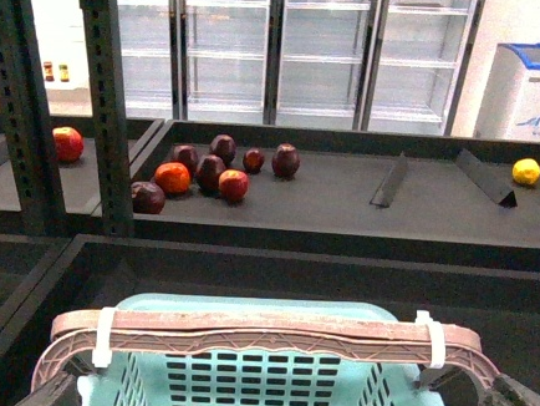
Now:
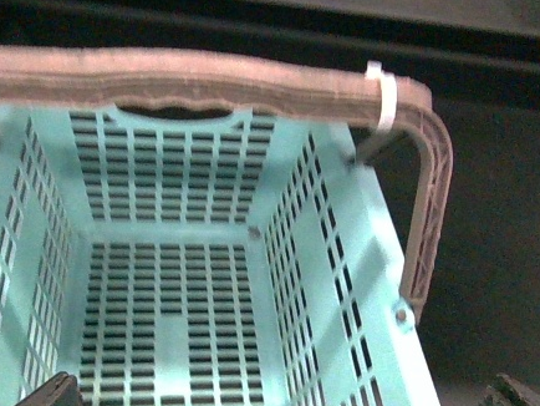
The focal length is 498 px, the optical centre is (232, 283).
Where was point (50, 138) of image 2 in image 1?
[145, 359]
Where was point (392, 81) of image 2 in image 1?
[439, 327]
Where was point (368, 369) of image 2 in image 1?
out of view
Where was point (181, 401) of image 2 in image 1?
out of view
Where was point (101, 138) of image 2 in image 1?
[188, 360]
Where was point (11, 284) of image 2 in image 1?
out of view
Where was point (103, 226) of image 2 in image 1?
out of view
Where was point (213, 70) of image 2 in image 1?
[287, 324]
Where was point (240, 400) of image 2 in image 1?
out of view
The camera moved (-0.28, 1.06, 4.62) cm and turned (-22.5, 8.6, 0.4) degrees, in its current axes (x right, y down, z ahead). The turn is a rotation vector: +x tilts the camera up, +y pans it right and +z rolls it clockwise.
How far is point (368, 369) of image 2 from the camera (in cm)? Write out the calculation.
Same point in image 1: out of view, so can't triangulate
Estimated depth ≈ 32.9 cm
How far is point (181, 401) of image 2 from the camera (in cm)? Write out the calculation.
Same point in image 1: out of view, so can't triangulate
Estimated depth ≈ 45.6 cm
